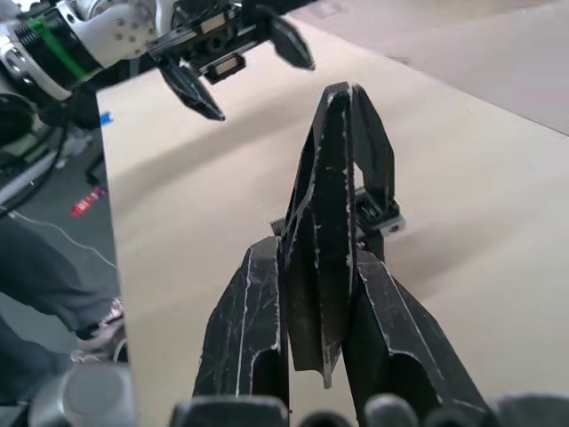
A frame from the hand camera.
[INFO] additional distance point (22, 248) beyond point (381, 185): 71.9 centimeters
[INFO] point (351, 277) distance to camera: 6.8 centimeters
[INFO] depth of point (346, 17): 60.7 centimeters
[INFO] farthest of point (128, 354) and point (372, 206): point (128, 354)
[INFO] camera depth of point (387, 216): 18.8 centimeters
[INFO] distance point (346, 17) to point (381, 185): 54.6 centimeters
